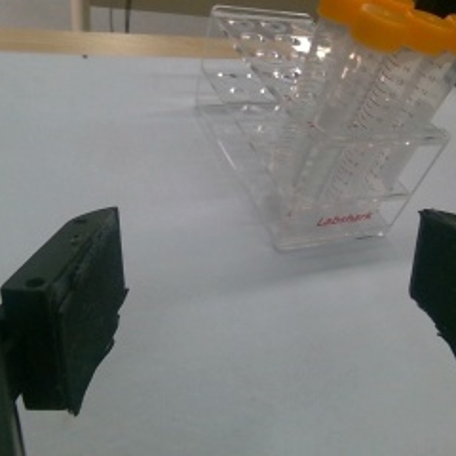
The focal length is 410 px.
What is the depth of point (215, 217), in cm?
23.5
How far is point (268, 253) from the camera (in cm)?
22.3
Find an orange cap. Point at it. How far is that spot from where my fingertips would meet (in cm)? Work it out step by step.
Where the fingertips would meet: pixel (263, 251), depth ≈ 11.2 cm
Orange cap: pixel (380, 23), depth ≈ 15.5 cm
Forward = object depth - fingertip depth = 15.5 - 11.2 = 4.3 cm
Right of the fingertips ≈ 4.9 cm
Down from the fingertips ≈ -8.4 cm
Total distance = √(forward² + right² + down²) = √(4.3² + 4.9² + (-8.4)²) = 10.6 cm
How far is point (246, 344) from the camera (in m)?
0.18
